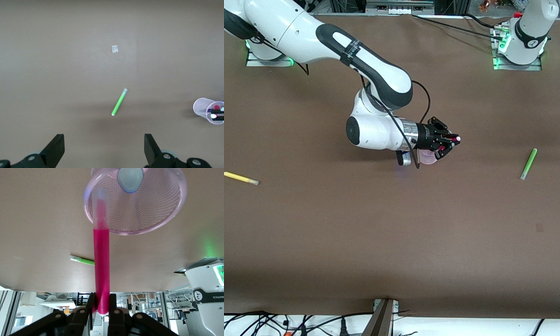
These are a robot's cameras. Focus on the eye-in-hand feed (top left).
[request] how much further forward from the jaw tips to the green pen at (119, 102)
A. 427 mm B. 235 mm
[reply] A.
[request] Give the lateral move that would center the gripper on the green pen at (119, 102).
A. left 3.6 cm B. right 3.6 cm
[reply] B.
